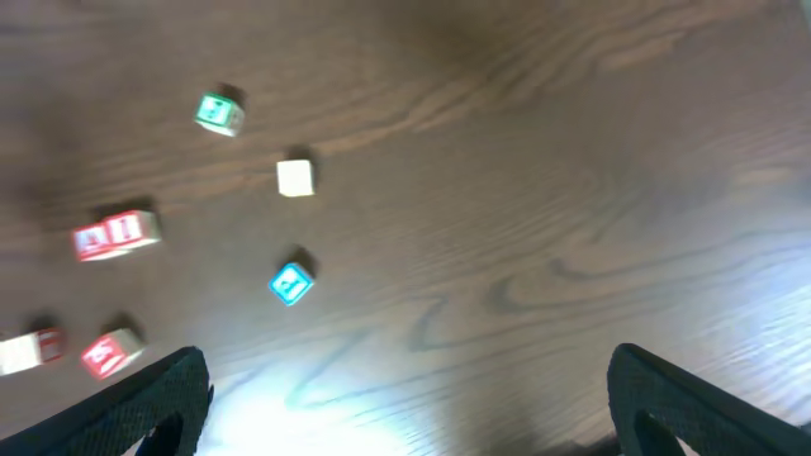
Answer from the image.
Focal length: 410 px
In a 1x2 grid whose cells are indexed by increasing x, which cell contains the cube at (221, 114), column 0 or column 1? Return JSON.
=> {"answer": "column 0"}
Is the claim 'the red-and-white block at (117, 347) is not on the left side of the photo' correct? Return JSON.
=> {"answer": "no"}
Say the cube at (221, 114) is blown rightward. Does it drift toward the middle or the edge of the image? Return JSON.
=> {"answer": "the middle"}
